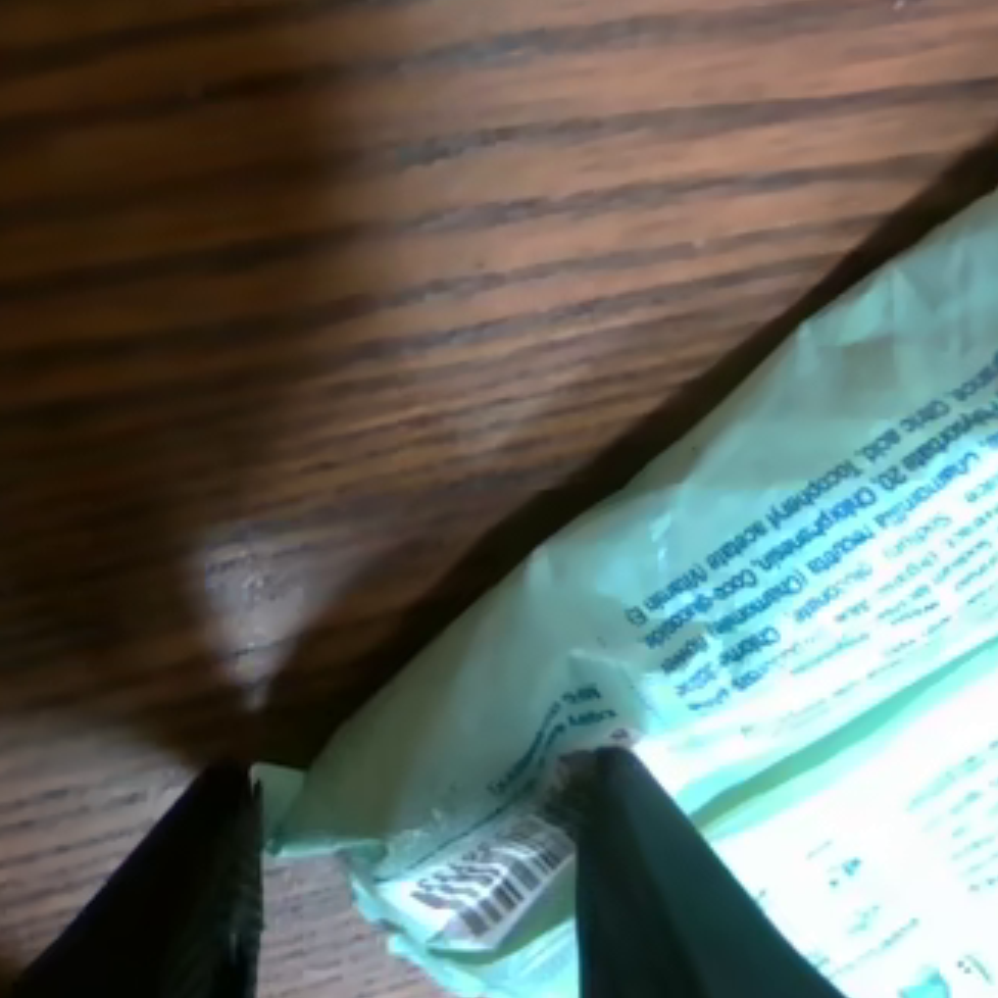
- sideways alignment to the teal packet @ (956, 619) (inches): right: 1.9
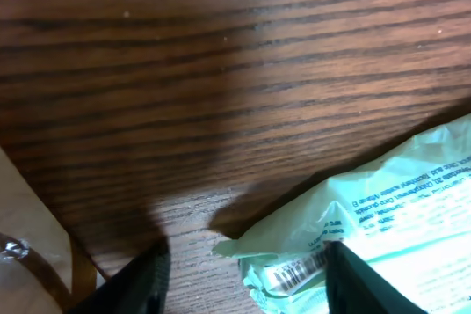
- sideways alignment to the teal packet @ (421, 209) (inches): right: 2.2
